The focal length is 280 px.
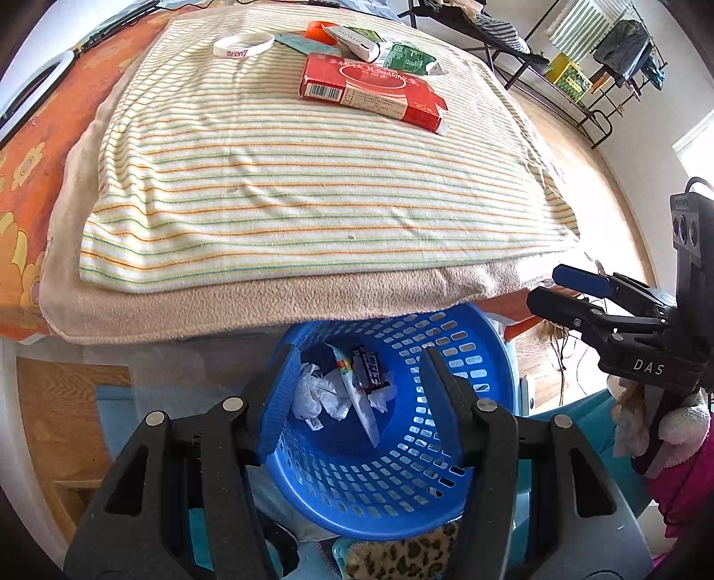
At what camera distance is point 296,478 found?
18.7cm

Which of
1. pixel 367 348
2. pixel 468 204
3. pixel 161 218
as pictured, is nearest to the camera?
pixel 161 218

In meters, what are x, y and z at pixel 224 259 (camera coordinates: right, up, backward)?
(-0.074, 0.012, -0.139)

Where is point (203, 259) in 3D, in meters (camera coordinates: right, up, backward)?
(-0.086, 0.012, -0.136)

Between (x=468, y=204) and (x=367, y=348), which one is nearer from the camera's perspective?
(x=468, y=204)

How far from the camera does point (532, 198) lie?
0.272 metres

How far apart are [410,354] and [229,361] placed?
0.280 m

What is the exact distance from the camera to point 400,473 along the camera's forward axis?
28.8 cm

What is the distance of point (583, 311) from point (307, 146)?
0.707 ft

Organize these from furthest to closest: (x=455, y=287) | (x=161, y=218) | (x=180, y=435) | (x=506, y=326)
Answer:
(x=506, y=326)
(x=455, y=287)
(x=161, y=218)
(x=180, y=435)

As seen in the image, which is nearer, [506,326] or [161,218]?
[161,218]

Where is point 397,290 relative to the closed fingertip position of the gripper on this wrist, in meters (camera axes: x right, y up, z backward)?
(0.026, 0.029, -0.046)

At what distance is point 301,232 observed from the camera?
0.165m

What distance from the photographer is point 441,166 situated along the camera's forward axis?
0.743 ft

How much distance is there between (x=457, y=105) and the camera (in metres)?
0.288

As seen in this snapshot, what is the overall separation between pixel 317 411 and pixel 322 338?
0.352 ft

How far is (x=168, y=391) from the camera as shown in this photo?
339mm

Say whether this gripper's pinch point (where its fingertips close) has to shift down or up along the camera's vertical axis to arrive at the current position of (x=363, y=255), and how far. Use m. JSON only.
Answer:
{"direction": "up", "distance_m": 0.051}

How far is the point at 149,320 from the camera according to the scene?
0.125m

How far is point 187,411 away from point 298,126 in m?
0.430

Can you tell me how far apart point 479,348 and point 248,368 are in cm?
33.3

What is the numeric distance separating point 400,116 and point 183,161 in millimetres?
190

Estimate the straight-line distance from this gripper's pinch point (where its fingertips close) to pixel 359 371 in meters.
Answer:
0.314

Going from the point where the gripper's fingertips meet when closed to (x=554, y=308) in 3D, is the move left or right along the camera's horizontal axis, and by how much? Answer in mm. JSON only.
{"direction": "right", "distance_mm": 119}

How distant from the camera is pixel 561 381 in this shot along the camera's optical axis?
2.019ft

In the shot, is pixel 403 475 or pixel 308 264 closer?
pixel 308 264

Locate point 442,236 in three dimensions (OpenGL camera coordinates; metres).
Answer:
(0.064, 0.034, -0.200)
